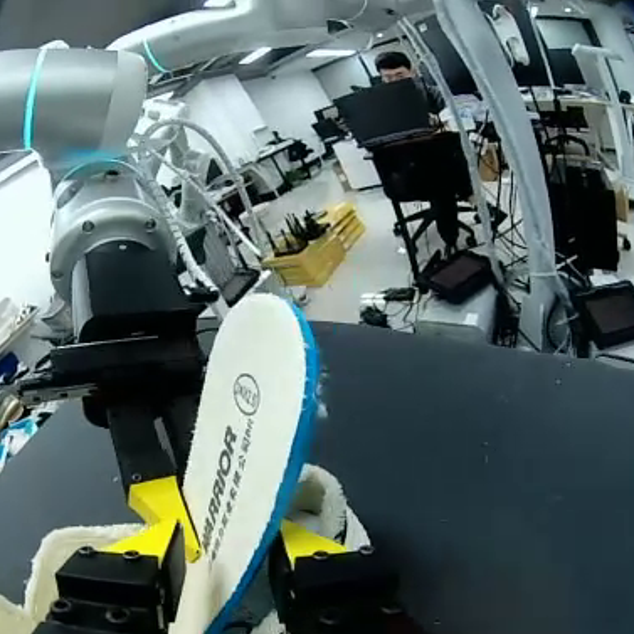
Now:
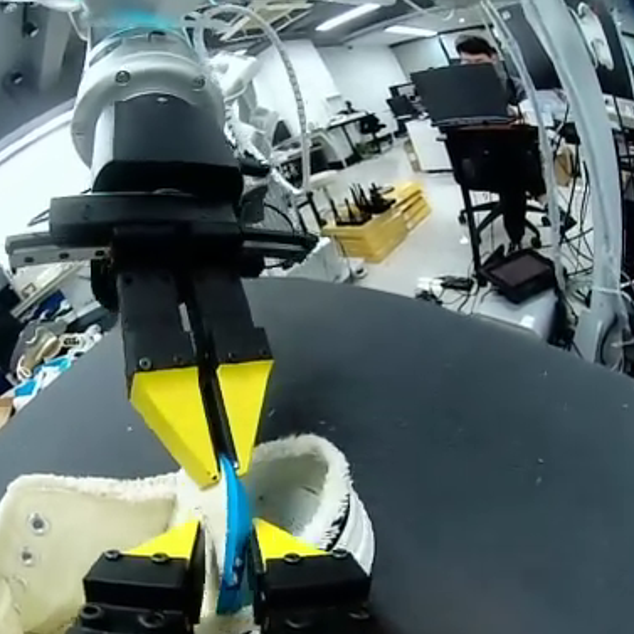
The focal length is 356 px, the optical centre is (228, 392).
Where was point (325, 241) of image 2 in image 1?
[266, 274]
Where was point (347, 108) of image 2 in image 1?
[274, 138]
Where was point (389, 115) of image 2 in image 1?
[315, 139]
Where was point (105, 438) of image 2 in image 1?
[91, 490]
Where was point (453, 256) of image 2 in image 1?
[392, 268]
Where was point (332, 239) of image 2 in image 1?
[272, 271]
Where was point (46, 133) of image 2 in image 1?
out of view
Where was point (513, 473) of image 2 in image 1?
[460, 459]
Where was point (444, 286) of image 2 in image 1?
[387, 299]
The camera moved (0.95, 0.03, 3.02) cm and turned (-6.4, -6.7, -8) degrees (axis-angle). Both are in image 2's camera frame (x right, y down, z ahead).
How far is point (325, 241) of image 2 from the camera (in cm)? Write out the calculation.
Same point in image 1: (266, 274)
Lens distortion: too large to triangulate
Estimated depth ≈ 170.4 cm
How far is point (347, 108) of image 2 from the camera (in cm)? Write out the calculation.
Same point in image 1: (274, 138)
Lens distortion: too large to triangulate
Estimated depth ≈ 456.2 cm
